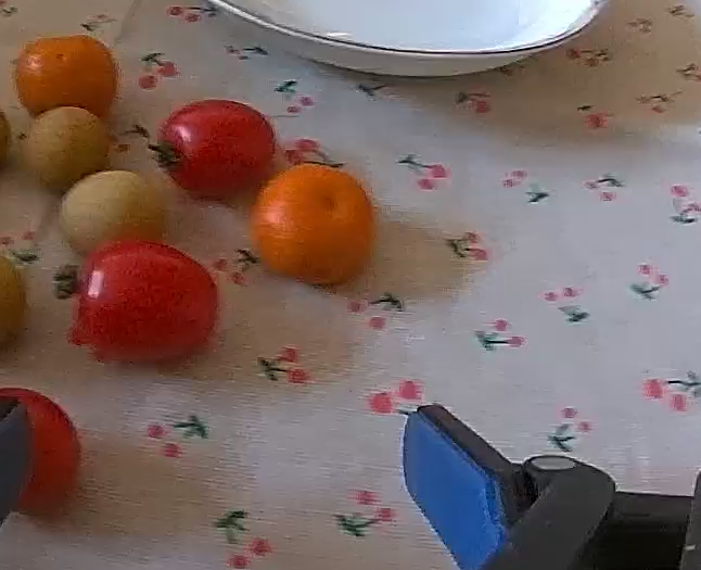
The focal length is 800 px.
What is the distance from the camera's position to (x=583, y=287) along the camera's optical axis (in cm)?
24.2

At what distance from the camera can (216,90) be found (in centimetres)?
27.4

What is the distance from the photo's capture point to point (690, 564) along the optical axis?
0.073 metres

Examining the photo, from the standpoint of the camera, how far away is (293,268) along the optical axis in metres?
0.220

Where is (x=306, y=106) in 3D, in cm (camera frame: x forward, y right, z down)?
(27.4, -1.4, -6.1)

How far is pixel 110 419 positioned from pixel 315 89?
14.1 centimetres

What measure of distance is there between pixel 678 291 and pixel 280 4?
18.0cm

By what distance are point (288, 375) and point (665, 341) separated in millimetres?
115

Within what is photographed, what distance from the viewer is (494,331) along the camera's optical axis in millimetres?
228

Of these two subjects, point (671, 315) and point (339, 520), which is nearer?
point (339, 520)

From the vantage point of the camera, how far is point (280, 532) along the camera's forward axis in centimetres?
18.4

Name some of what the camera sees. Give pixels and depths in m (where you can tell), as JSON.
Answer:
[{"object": "white bowl", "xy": [425, 41]}, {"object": "table", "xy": [642, 291], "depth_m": 0.244}]

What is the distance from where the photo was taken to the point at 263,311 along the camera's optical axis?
0.222 m

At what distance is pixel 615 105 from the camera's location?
299 mm

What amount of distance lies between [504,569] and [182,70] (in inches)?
9.46

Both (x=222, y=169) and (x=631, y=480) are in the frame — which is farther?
(x=222, y=169)

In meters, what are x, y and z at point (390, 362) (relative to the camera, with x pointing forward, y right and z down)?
(0.218, 0.011, 0.021)

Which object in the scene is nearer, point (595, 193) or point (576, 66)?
point (595, 193)
